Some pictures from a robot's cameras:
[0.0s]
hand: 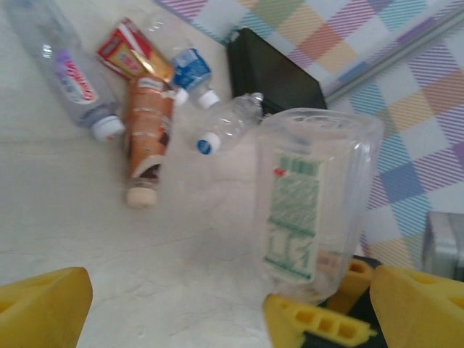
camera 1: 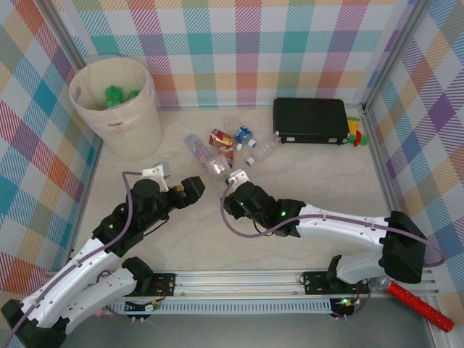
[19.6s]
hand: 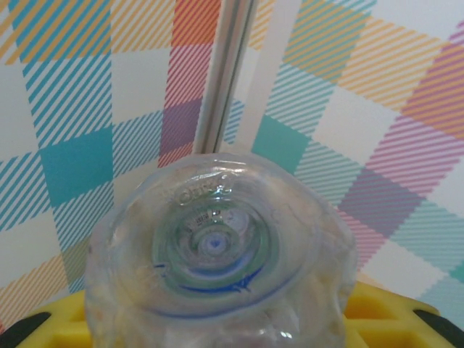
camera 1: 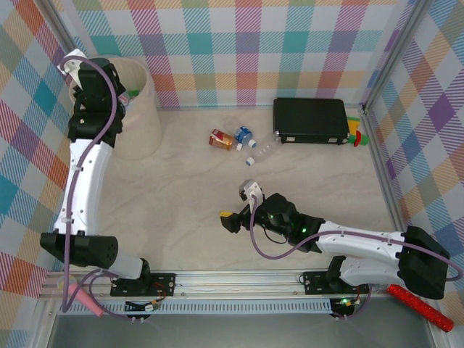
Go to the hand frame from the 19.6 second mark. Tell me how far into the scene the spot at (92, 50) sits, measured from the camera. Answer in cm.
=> Approx. 27.5 cm
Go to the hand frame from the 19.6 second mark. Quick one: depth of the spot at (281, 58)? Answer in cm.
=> Approx. 41.6 cm
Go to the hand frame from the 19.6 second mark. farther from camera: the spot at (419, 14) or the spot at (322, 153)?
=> The spot at (322, 153)
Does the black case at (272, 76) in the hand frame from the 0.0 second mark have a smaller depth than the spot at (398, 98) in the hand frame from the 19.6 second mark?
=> No
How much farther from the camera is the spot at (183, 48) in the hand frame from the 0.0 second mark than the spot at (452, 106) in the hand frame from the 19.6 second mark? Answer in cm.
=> 10.8 cm
